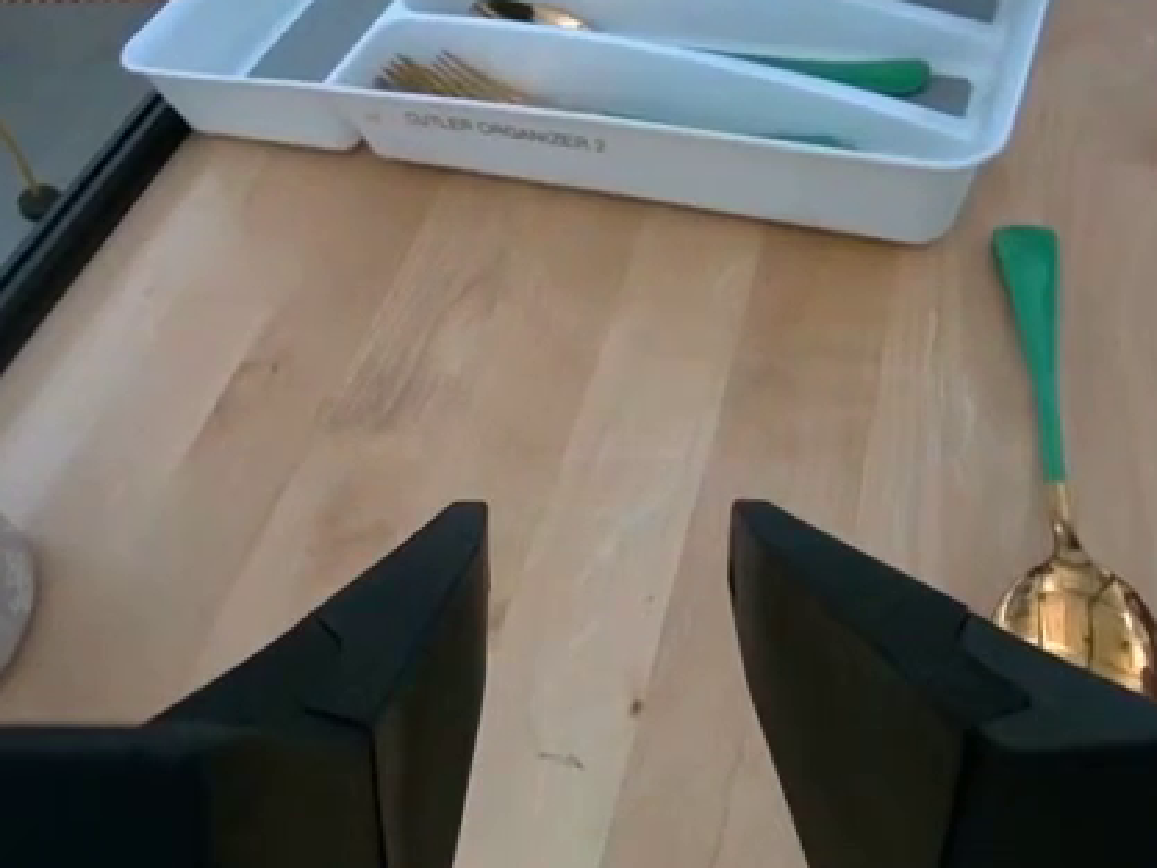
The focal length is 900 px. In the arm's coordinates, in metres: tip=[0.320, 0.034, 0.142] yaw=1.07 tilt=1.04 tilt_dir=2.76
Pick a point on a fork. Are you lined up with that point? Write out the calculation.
Fork: at (448, 76)
Spot straight below the gripper: (690, 841)
Offset right in the image ≈ -0.072 m
Offset up in the image ≈ 0.308 m
Image right, in the arm's axes = (cos(yaw), sin(yaw)) = (cos(1.07), sin(1.07)) = (0.480, 0.877)
Image up, in the arm's axes = (-sin(yaw), cos(yaw)) = (-0.877, 0.480)
Move = offset right * image right + offset up * image up = -0.072 * (0.480, 0.877) + 0.308 * (-0.877, 0.480) = (-0.305, 0.085) m
Goal = tip + move = (0.320, 0.034) + (-0.305, 0.085) = (0.015, 0.119) m
Distance to move = sqrt((-0.305)^2 + 0.085^2) = 0.317 m
Lined up (within 0.02 m)? 0.317 >= 0.02, so no
